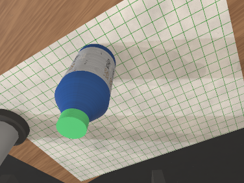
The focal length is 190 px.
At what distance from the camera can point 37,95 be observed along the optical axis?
363 millimetres

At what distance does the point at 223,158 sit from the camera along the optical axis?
1.409 meters

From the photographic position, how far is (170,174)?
1552mm

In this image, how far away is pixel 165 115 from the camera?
374mm

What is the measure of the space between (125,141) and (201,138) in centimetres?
17.0

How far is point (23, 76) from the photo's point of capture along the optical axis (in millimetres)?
342

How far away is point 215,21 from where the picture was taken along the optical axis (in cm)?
27.3

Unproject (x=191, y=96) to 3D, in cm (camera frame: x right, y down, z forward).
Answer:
(13.0, 0.9, 34.5)

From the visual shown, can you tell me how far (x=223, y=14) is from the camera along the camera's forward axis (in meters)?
0.267

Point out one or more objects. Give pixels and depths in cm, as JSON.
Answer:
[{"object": "bottle", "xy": [85, 90], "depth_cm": 20.6}]

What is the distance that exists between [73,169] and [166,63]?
36.2 centimetres

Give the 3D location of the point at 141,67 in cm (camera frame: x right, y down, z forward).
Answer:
(3.4, -4.1, 31.9)

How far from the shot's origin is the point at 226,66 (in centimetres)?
30.9
